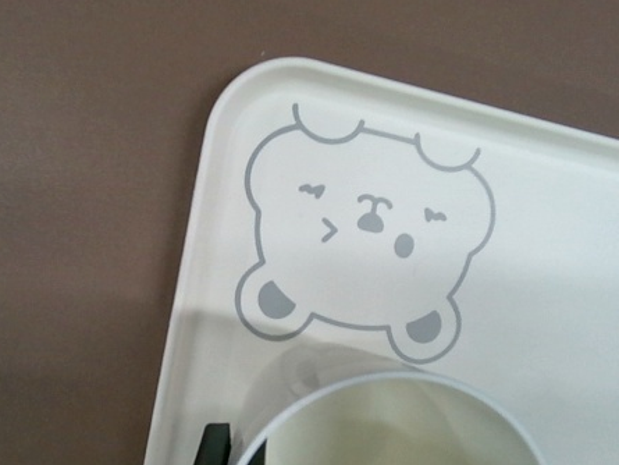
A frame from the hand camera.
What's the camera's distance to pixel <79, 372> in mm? 194 mm
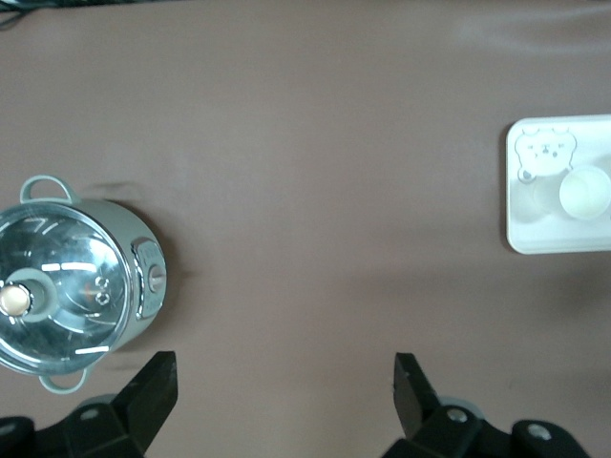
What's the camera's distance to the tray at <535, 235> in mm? 620 mm
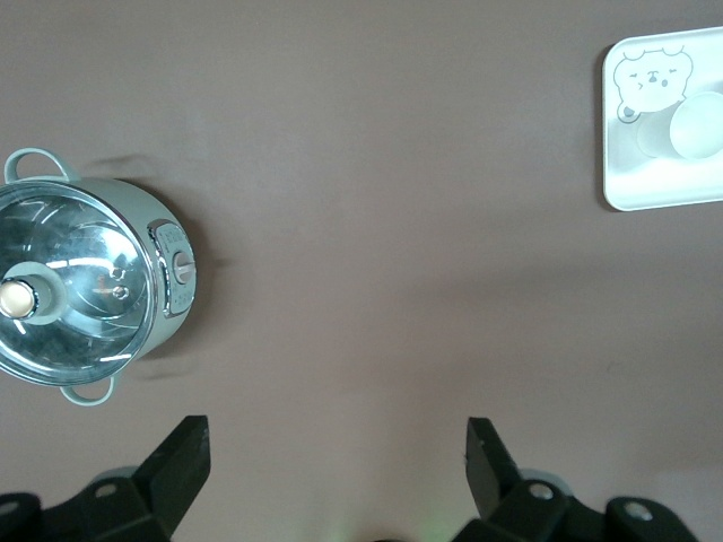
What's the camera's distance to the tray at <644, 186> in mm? 599 mm
